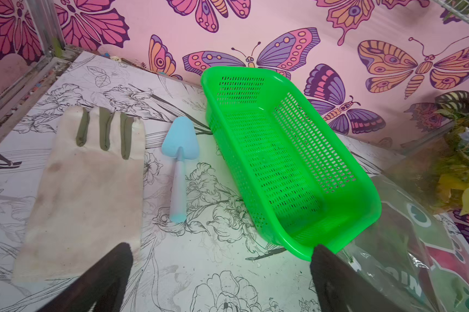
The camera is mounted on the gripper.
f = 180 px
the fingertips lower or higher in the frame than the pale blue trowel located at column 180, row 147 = Lower.
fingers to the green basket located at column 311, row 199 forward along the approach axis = 25.7 cm.
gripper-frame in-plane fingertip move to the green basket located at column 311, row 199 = 20.0 cm to the right, then 18.9 cm down.
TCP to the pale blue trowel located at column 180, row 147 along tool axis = 26.1 cm.
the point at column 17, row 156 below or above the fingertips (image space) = Above.
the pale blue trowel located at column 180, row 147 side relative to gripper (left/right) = Left.
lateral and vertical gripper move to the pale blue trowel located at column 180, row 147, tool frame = 8.1 cm to the left, then 7.0 cm down.
